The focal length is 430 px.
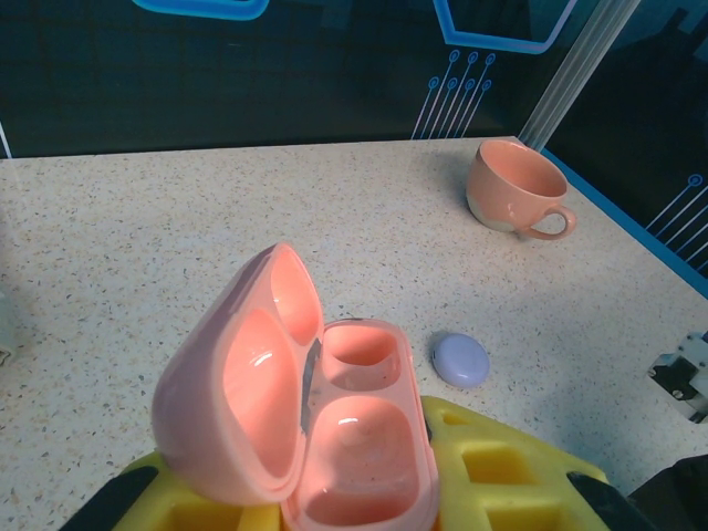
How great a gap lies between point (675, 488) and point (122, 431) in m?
0.340

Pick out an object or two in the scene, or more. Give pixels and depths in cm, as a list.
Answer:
- salmon-pink charging case (360, 443): 7.4 cm

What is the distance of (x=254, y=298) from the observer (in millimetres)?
75

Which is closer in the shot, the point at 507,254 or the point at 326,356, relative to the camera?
the point at 326,356

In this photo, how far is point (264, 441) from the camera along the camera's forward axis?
64mm

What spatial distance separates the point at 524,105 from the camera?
0.746 m

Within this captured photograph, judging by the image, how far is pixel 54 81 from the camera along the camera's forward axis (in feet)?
1.255

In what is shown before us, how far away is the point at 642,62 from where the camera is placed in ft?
2.108

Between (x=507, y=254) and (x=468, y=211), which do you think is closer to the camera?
(x=507, y=254)

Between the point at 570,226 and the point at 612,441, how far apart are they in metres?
0.228

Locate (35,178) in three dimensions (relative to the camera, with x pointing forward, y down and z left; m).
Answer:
(0.397, -0.080, 0.296)

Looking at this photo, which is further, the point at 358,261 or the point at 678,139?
the point at 678,139

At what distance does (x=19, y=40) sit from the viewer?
351 mm

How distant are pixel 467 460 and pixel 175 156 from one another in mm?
481

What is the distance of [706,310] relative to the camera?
55.4 centimetres

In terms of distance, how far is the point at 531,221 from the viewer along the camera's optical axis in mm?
516

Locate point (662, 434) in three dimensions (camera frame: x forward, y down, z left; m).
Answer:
(0.389, 0.154, -0.281)

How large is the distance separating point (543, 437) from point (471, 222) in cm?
27.3
